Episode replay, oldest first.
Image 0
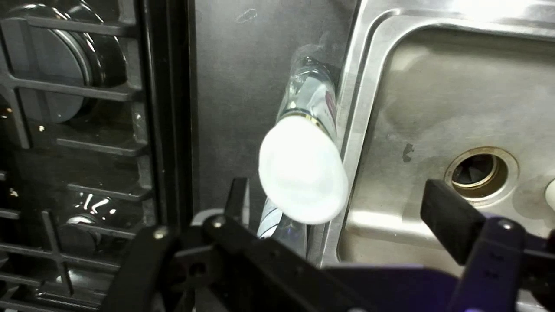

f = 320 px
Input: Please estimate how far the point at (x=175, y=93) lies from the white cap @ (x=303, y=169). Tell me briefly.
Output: About 25.1 centimetres, straight-line.
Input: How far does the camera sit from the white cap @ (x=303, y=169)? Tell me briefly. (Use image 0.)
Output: 18.3 centimetres or so.
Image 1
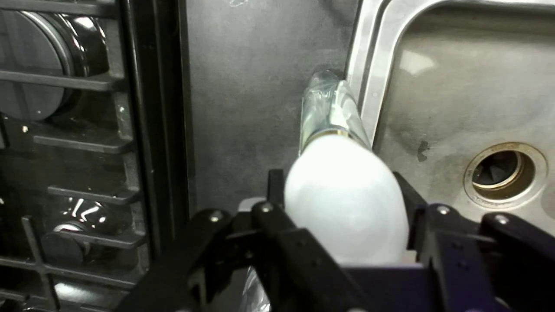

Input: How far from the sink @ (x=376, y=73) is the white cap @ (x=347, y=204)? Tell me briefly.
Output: They're about 23.7 centimetres apart.
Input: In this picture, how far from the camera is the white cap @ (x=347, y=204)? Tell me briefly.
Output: Depth: 13.0 centimetres.
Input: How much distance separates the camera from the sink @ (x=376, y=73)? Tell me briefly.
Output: Estimated at 32.9 centimetres.
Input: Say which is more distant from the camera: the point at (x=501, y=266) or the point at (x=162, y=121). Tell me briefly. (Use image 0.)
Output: The farther one is the point at (x=162, y=121).
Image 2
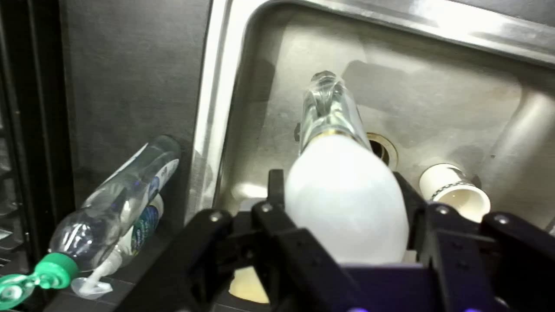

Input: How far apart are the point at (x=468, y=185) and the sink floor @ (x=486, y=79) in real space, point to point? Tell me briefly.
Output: Close to 16.4 centimetres.
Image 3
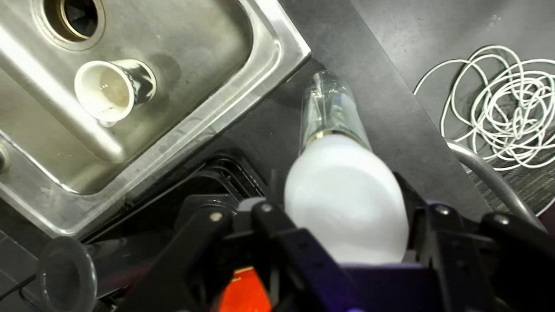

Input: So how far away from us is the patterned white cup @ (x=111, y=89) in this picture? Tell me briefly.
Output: About 48.8 centimetres.
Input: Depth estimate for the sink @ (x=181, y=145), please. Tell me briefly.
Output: 40.9 centimetres or so.
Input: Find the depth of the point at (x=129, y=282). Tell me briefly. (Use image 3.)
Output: Somewhere near 34.1 centimetres.
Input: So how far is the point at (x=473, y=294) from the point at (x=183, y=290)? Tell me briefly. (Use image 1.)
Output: That's roughly 7.0 centimetres.
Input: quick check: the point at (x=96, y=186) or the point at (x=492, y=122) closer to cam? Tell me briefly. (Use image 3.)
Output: Going with the point at (x=96, y=186).
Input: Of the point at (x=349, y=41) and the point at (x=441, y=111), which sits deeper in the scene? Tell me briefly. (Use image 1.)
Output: My answer is the point at (x=441, y=111).
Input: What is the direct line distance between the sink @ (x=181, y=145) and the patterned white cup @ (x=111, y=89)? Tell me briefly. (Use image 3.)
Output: They're about 17.8 centimetres apart.
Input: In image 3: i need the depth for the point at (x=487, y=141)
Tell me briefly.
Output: About 122.3 centimetres.
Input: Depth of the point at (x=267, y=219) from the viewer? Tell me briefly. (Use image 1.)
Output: Somewhere near 11.5 centimetres.
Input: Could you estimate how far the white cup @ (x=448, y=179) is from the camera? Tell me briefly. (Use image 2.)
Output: 50.9 centimetres or so.
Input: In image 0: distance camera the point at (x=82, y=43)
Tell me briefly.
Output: Roughly 34.5 centimetres.
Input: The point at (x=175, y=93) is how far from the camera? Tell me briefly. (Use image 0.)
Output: I'd say 37.8 centimetres.
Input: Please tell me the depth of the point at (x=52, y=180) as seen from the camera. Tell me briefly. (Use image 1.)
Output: Around 41.1 centimetres.
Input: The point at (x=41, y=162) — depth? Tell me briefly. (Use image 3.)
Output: Close to 45.4 centimetres.
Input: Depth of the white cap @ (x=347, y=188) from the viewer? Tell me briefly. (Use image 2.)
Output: Looks like 13.0 centimetres.
